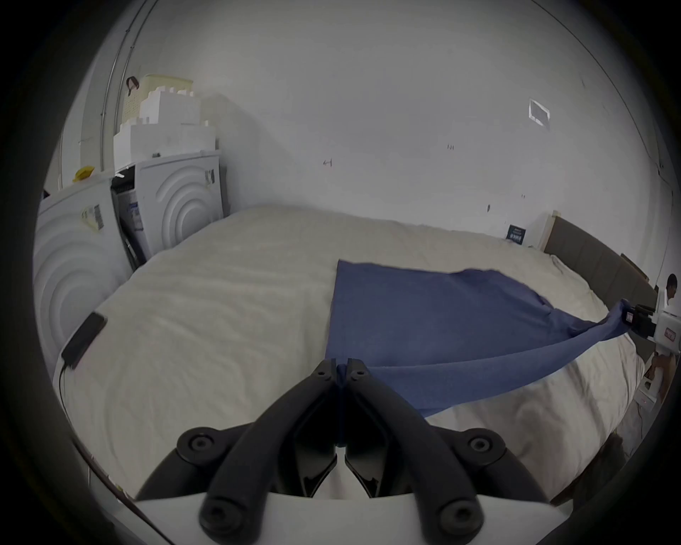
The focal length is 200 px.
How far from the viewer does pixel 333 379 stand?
0.087 m

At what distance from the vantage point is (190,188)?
0.690 meters

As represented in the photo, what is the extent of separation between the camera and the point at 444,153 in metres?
0.865

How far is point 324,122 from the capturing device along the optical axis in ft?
2.787

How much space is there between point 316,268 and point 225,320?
0.254 meters

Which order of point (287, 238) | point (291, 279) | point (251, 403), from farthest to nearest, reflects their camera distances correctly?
point (287, 238) > point (291, 279) > point (251, 403)

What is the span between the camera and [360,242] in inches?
26.86

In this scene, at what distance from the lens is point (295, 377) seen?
0.257m

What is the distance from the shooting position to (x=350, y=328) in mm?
336

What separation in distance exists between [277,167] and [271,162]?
46 millimetres

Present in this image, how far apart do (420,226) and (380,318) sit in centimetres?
78.3

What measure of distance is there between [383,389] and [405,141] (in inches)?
44.15

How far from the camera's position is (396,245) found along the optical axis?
0.695 metres

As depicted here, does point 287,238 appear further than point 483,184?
No

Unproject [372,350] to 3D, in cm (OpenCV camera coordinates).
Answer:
(5.0, 12.0, 29.7)

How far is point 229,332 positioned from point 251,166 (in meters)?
1.046

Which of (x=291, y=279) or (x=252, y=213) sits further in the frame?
(x=252, y=213)

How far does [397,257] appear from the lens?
60.9cm

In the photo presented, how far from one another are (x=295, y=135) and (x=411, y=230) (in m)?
0.785

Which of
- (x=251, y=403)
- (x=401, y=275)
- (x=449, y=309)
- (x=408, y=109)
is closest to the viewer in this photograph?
(x=251, y=403)

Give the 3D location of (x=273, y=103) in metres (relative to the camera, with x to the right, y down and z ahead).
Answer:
(-0.363, -0.916, 0.794)

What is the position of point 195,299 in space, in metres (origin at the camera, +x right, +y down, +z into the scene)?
(-0.306, 0.055, 0.352)

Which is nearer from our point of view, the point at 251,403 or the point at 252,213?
the point at 251,403
